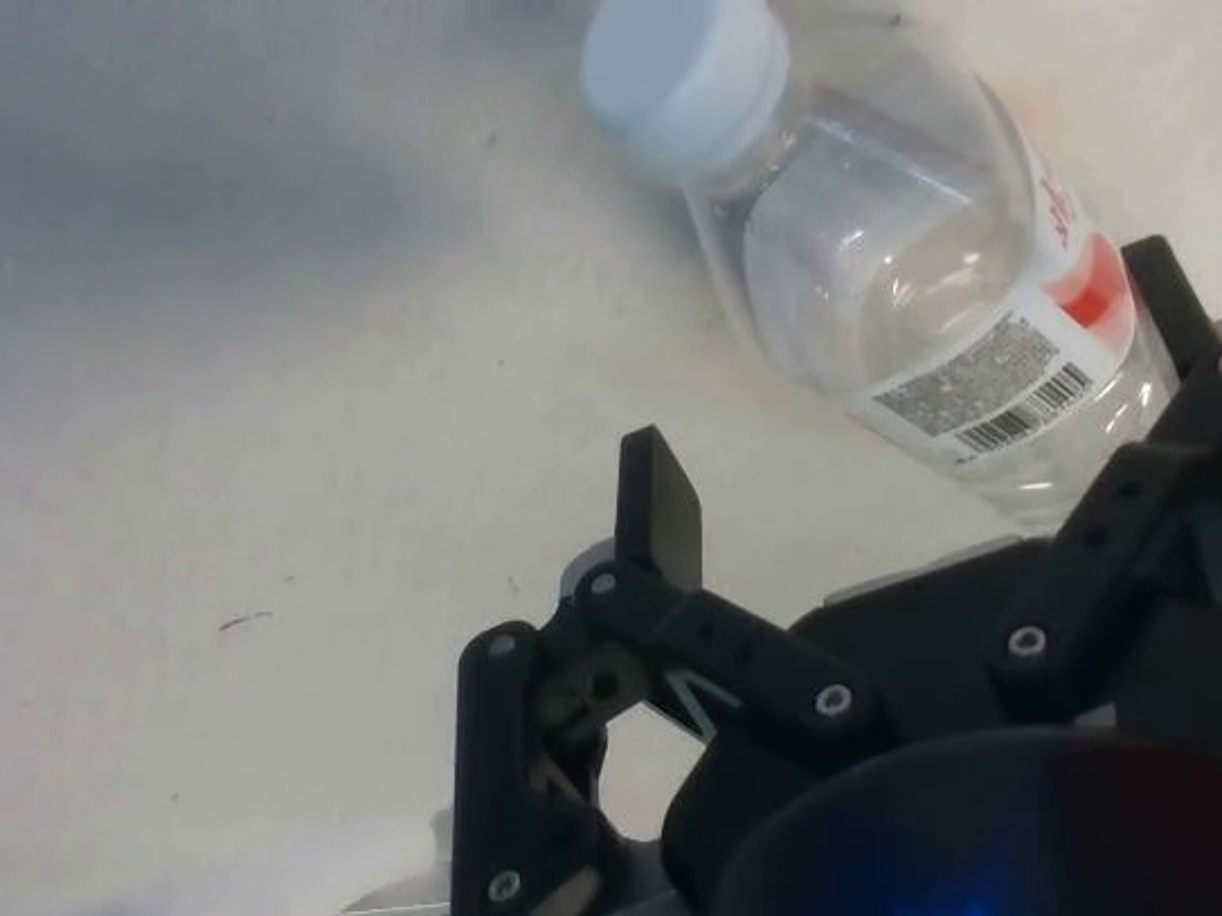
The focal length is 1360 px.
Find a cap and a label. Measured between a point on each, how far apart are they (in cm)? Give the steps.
Cap: at (683, 77), depth ≈ 21.0 cm
Label: at (1052, 343), depth ≈ 26.9 cm
Gap across the image ≈ 7.7 cm
Depth gap = 26.9 - 21.0 = 5.9 cm
Distance = sqrt(gap across the image^2 + depth gap^2) = sqrt(7.7^2 + 5.9^2) = 9.7 cm
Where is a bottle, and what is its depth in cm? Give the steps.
Position in the image: (908, 259)
Opposite edges: (742, 333), (1009, 119)
Apparent size = sqrt((1009 - 742)^2 + (333 - 119)^2) = 342 px
Actual size ≈ 6.3 cm
Distance from the camera = focal length * actual size / apparent size = 1360 * 6.3 / 342 = 25.1 cm
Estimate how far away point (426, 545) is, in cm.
38.9
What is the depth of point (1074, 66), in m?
0.290
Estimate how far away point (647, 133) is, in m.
0.218
